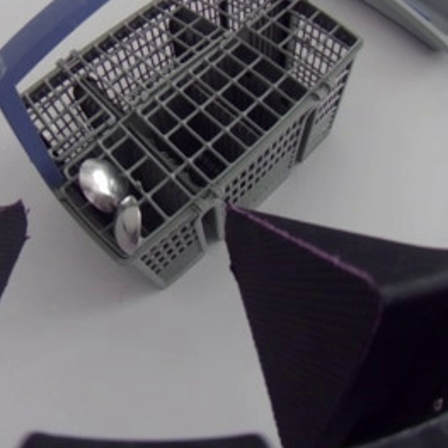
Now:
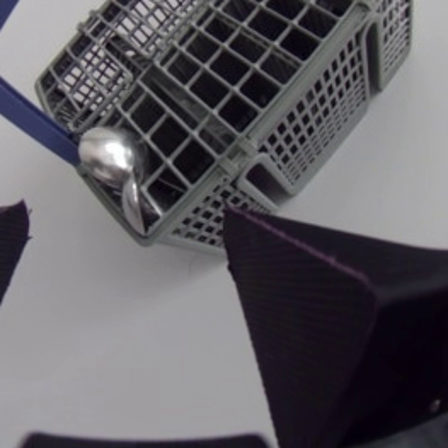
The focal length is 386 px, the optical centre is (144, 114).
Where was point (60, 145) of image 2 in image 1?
[49, 168]
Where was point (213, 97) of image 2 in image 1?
[189, 148]
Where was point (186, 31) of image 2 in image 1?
[167, 89]
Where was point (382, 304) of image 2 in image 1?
on the gripper
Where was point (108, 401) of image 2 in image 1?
[35, 418]
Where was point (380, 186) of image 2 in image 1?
hidden
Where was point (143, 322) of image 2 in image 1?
[74, 344]
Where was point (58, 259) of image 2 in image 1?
out of view
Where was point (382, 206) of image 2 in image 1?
hidden
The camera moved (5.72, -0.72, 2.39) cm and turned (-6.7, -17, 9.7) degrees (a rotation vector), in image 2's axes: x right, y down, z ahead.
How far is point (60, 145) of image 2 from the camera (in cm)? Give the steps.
Same point in image 1: (49, 168)
Lens distortion: small
With the camera's turn undone = (49, 168) rotated by (6.7, 17, -9.7) degrees = (172, 127)
Shift in x = 172 − 60 = 112 px
Pixels from centre = 172 − 144 = 28 px
Depth = (focal length × move right − pixels from centre × move ahead) ÷ shift = (386 × 5.72 − 28 × 2.39) ÷ 112 = (2207.92 − 66.92) ÷ 112 = 2141 ÷ 112 = 19.1 cm
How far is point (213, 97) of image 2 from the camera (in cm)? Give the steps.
Same point in image 1: (189, 148)
Lens distortion: small
With the camera's turn undone = (189, 148) rotated by (6.7, 17, -9.7) degrees = (314, 85)
Shift in x = 314 − 213 = 101 px
Pixels from centre = 314 − 144 = 170 px
Depth = (focal length × move right − pixels from centre × move ahead) ÷ shift = (386 × 5.72 − 170 × 2.39) ÷ 101 = (2207.92 − 406.3) ÷ 101 = 1801.62 ÷ 101 = 17.8 cm
